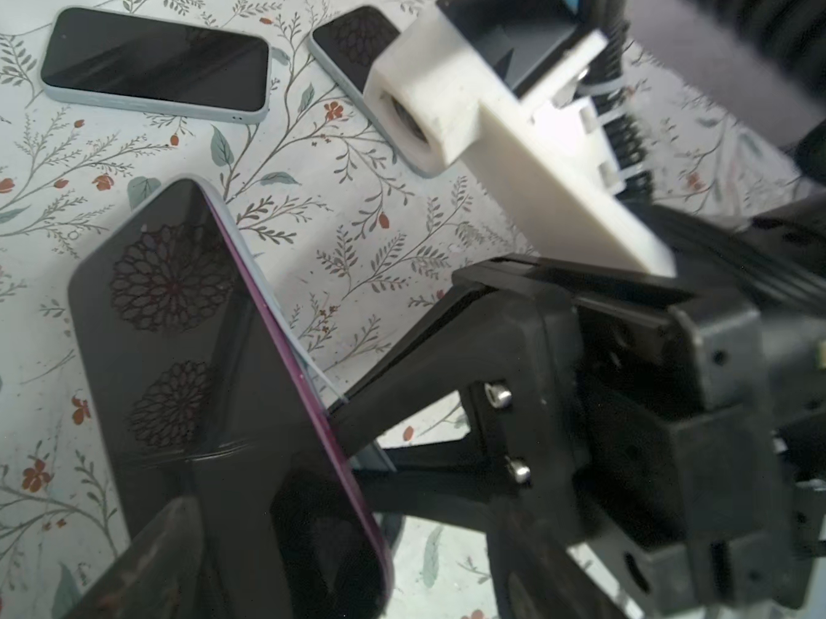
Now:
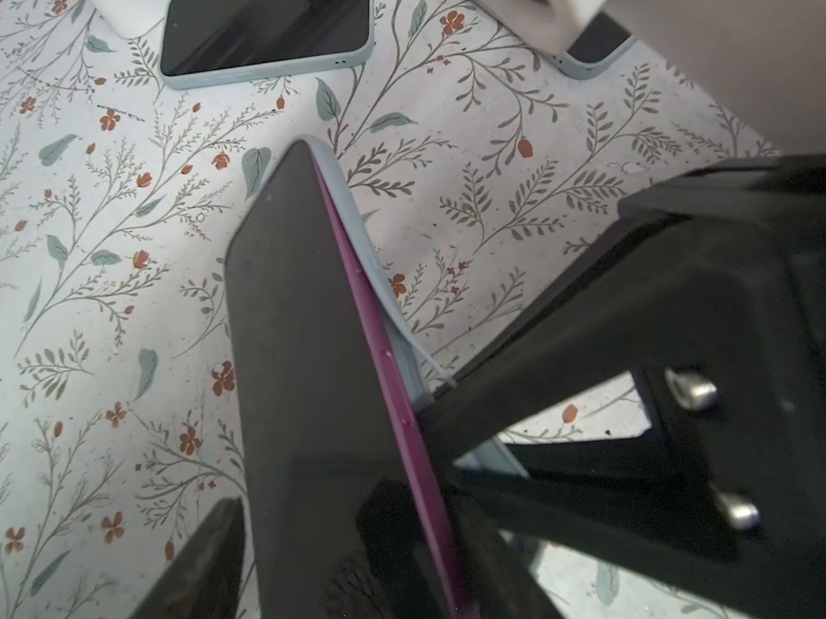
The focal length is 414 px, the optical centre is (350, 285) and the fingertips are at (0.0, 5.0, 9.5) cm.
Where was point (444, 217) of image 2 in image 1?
[320, 267]
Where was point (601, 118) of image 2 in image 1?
[436, 208]
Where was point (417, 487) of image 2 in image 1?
[339, 468]
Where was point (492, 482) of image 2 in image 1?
[372, 476]
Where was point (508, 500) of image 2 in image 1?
[382, 486]
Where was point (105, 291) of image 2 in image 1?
out of view
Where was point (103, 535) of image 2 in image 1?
out of view
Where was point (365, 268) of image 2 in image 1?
[266, 300]
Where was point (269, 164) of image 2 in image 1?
[152, 195]
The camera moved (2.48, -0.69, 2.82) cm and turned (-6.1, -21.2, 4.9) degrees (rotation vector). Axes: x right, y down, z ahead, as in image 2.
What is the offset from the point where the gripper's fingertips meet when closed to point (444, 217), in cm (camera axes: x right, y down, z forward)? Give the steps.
Match in image 1: (320, 267)
Lens distortion: small
Without the rotation = (320, 267) rotated by (6.1, 21.2, -4.9) degrees = (474, 216)
Parallax in x = 474 - 444 = 30 px
Pixels from centre = 474 - 350 = 124 px
Depth = (focal length * move right - pixels from centre * move ahead) / parallax = (414 * 2.48 - 124 * 2.82) / 30 = (1026.72 - 349.68) / 30 = 677.04 / 30 = 22.6 cm
Right of the camera ~ 5.2 cm
Down from the camera ~ -3.5 cm
From the fingertips = (right, down, depth) - fingertips = (5.2, -3.5, 22.6) - (0.0, 5.0, 9.5) = (5.2, -8.5, 13.1) cm
Would closing now pinch that exact spot? no
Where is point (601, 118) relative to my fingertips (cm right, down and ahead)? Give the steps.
Match in image 1: (436, 208)
Lens distortion: small, but non-square pixels can throw off triangulation
Depth ~ 21.9 cm
Right of the camera ~ 13.4 cm
Down from the camera ~ -8.3 cm
From the fingertips = (right, down, depth) - fingertips = (13.4, -8.3, 21.9) - (0.0, 5.0, 9.5) = (13.4, -13.3, 12.4) cm
Would closing now pinch that exact spot? no
